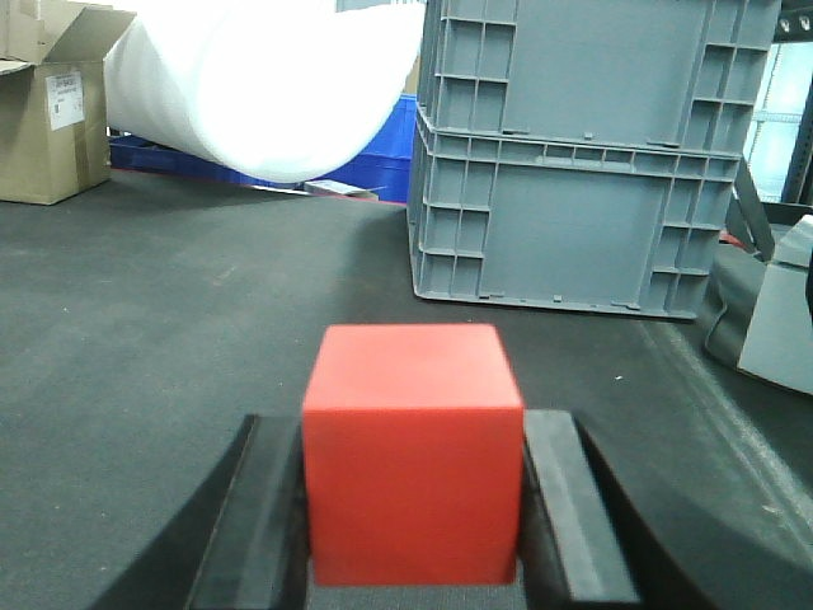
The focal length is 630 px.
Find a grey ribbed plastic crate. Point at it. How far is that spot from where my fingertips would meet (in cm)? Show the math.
Where the fingertips would meet: at (406, 441), depth ≈ 12.0 cm
Grey ribbed plastic crate: at (584, 165), depth ≈ 82.9 cm
Ahead = object depth - fingertip depth = 82.9 - 12.0 = 70.9 cm
Right of the fingertips ≈ 23.5 cm
Down from the fingertips ≈ -18.6 cm
Distance = √(ahead² + right² + down²) = √(70.9² + 23.5² + (-18.6)²) = 77.0 cm
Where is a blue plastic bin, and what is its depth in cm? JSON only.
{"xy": [398, 141], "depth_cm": 169.5}
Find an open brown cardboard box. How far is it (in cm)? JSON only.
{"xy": [45, 121], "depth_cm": 113.2}
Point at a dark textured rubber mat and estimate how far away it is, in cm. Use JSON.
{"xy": [153, 356], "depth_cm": 66.6}
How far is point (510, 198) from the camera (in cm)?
84.7
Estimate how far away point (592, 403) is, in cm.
66.1
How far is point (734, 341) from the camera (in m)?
0.845
